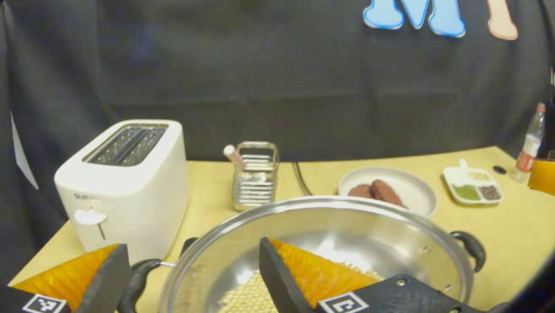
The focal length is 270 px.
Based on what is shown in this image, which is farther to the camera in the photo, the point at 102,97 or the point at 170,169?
the point at 102,97

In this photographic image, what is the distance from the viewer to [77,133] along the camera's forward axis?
55.4cm

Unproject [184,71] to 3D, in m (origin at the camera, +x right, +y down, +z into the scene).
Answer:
(-0.202, -0.215, 0.544)

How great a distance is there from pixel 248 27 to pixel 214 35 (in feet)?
0.262

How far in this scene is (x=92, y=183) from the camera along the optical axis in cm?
23.7

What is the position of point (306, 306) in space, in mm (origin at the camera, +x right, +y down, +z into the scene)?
(16, 65, 88)

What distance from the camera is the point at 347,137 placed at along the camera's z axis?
707 millimetres

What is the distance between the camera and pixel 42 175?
58.2 centimetres

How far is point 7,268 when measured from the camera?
0.382 m

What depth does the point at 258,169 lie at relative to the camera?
19.09 inches

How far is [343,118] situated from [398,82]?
198 mm

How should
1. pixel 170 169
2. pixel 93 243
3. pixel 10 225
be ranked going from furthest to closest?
pixel 10 225 > pixel 170 169 > pixel 93 243

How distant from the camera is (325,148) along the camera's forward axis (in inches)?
28.05

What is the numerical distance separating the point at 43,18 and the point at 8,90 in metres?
0.244

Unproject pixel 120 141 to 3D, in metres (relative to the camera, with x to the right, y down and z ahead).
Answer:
(-0.229, -0.020, 0.345)

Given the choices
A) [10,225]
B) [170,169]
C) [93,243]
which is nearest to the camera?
[93,243]

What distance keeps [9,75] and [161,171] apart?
597mm

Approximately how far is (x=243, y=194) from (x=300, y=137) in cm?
25.8

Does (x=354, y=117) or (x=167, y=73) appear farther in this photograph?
(x=354, y=117)

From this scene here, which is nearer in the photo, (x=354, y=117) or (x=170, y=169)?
(x=170, y=169)

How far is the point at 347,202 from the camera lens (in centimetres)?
31.2

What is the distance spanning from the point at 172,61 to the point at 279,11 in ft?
0.907

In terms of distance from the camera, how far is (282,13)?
521mm
